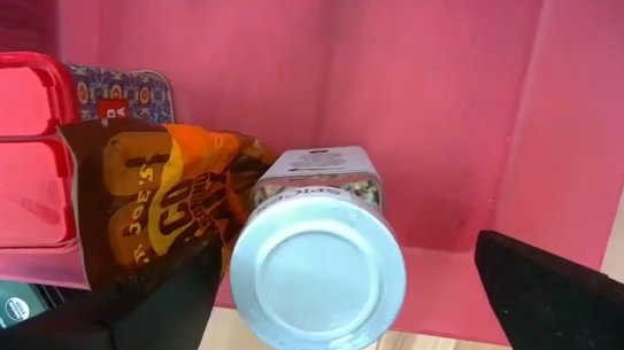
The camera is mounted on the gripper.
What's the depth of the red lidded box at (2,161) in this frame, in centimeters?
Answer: About 11.7 centimeters.
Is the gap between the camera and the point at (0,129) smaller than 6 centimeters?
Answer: no
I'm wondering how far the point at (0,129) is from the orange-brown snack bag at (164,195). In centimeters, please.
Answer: They're about 5.7 centimeters apart.
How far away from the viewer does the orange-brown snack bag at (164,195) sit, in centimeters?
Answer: 11.0 centimeters, roughly.
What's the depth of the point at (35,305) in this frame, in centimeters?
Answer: Somewhere near 18.8 centimeters.
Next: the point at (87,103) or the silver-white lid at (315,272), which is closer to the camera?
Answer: The silver-white lid at (315,272) is in front.
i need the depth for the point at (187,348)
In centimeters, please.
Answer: About 8.5 centimeters.
